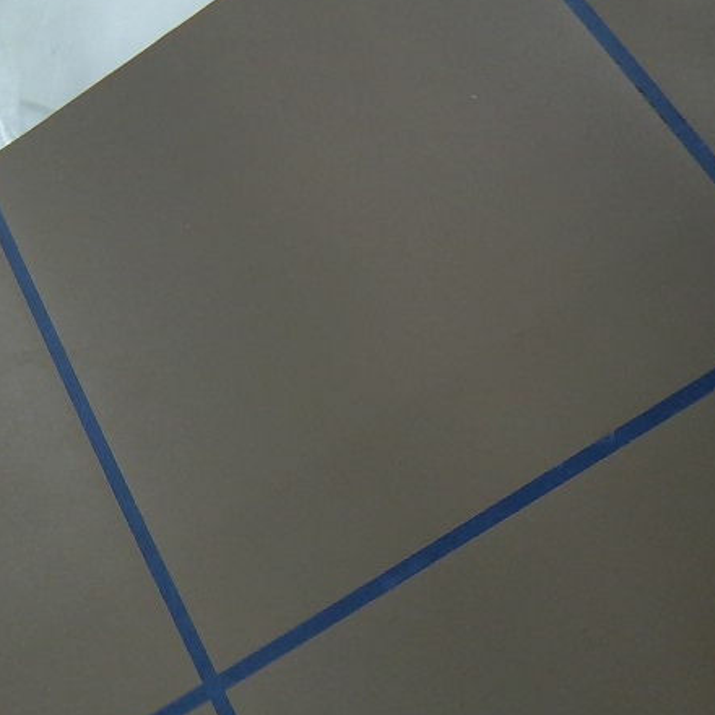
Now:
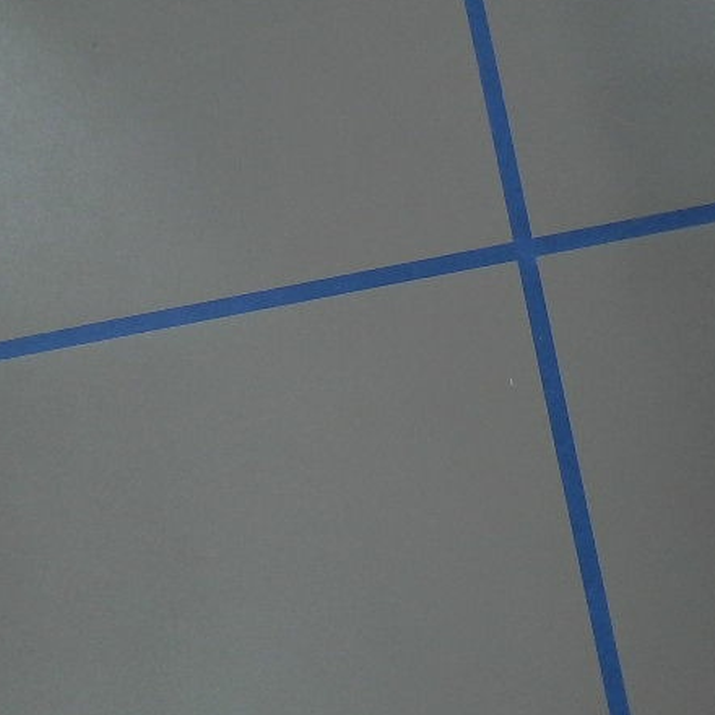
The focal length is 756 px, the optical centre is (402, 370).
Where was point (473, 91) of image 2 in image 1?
[139, 558]
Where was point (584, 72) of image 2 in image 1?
[220, 509]
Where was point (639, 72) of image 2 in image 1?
[263, 493]
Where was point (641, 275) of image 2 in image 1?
[318, 678]
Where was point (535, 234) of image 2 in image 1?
[221, 670]
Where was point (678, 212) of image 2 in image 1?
[331, 608]
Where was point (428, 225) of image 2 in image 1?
[134, 690]
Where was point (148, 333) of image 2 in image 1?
out of view
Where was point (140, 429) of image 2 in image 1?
out of view
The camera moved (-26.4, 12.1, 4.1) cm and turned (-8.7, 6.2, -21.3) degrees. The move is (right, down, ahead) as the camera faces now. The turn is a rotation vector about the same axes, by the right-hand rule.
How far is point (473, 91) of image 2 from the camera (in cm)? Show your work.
Match in image 1: (139, 558)
Lens distortion: small
Without the rotation = (139, 558) rotated by (8.7, -6.2, 21.3) degrees = (18, 322)
Parallax in x = 18 - 473 = -455 px
Pixels from centre = 18 - 402 = -384 px
Depth = (focal length * move right - pixels from centre * move ahead) / parallax = (756 * (-26.4) - (-384) * 4.1) / (-455) = (-19958.4 - (-1574.4)) / (-455) = -18384 / (-455) = 40.4 cm
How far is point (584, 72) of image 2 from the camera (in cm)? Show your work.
Match in image 1: (220, 509)
Lens distortion: small
Without the rotation = (220, 509) rotated by (8.7, -6.2, 21.3) degrees = (116, 306)
Parallax in x = 116 - 584 = -468 px
Pixels from centre = 116 - 402 = -286 px
Depth = (focal length * move right - pixels from centre * move ahead) / parallax = (756 * (-26.4) - (-286) * 4.1) / (-468) = (-19958.4 - (-1172.6)) / (-468) = -18785.8 / (-468) = 40.1 cm
